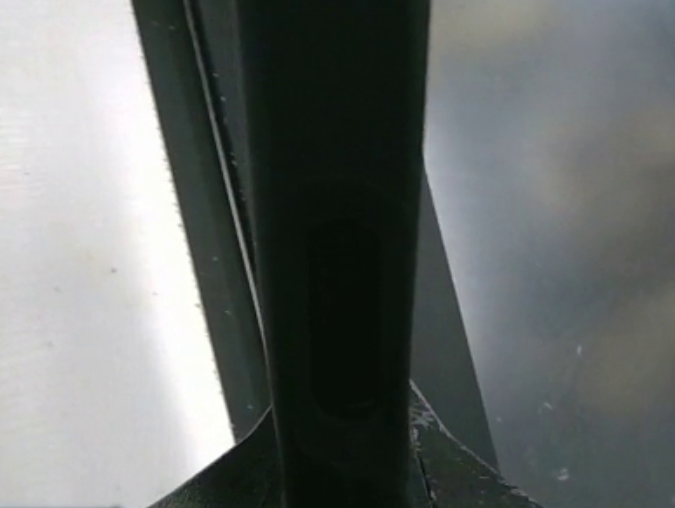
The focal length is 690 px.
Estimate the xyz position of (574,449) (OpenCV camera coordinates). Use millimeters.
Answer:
(162, 133, 452)

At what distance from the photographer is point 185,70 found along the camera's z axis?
402mm

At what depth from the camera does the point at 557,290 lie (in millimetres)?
477

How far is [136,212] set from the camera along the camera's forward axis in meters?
0.371

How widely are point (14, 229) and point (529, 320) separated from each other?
1.045 feet

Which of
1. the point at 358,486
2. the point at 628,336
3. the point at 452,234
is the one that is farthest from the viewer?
the point at 628,336

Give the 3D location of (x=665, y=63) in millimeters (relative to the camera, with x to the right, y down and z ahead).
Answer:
(277, -160, 582)

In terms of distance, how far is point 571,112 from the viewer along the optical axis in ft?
1.711

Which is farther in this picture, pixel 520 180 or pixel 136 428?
pixel 520 180

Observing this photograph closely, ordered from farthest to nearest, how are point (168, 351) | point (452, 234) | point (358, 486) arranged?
point (452, 234) → point (168, 351) → point (358, 486)

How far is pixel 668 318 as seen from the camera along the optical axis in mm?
517

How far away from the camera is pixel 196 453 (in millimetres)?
353

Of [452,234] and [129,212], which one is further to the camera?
[452,234]

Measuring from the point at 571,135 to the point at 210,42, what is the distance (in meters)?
0.274

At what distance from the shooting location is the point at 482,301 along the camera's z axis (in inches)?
17.63

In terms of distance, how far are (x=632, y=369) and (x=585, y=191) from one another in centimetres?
13.6

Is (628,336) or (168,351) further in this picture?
(628,336)

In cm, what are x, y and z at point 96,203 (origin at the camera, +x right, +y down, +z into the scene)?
(-12.6, -2.6, 36.4)

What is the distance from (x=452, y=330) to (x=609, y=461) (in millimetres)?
153

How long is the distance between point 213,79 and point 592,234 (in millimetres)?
290

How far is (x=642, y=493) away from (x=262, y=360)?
0.966 feet

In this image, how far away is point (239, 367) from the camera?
374 mm

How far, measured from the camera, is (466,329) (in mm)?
438
